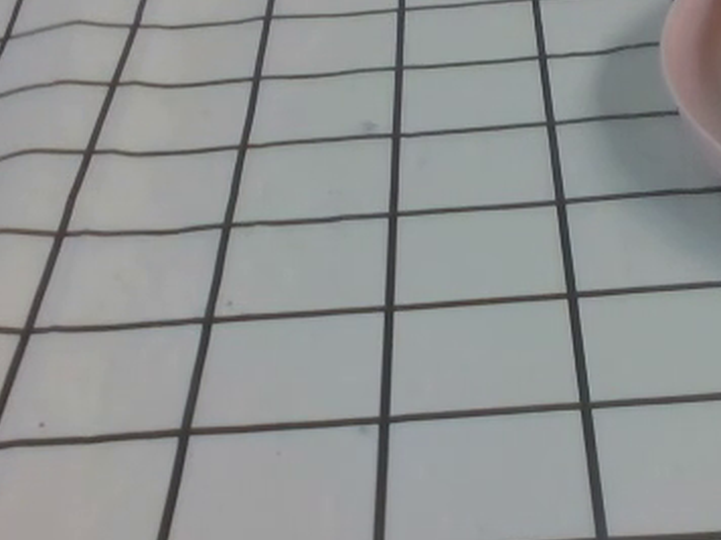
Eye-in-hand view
- How much distance separates the camera from the spot at pixel (262, 148)? (Unit: centimetres) Answer in JSON.
- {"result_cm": 38.5}
- Estimate the real-world distance between the spot at pixel (345, 314) and the spot at pixel (537, 235). (Unit: centimetres) Answer in JSON.
- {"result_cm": 5.8}
- depth from camera for the spot at pixel (592, 9)
(Unit: centimetres) Answer in JSON.
- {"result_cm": 42.1}
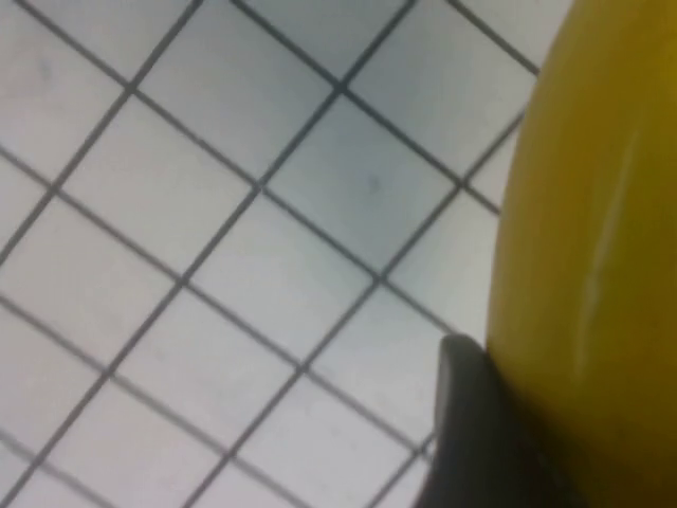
- How much distance separates the camera from the spot at pixel (120, 295)? (Unit: centimetres) Answer in JSON.
- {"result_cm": 20.5}
- Estimate the real-world distance between the spot at pixel (88, 256) and the spot at pixel (450, 429). (Unit: centimetres) Answer in JSON.
- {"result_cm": 15.2}
- depth from camera for the spot at pixel (88, 256)
(Unit: centimetres) Answer in JSON.
- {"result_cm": 20.3}
